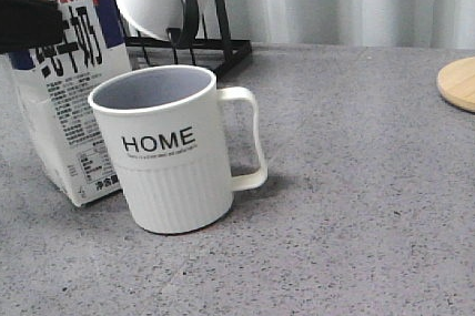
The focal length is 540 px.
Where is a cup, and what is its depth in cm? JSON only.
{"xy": [159, 114], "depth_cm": 31.9}
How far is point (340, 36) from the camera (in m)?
0.716
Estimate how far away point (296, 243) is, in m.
0.356
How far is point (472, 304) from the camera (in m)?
0.297
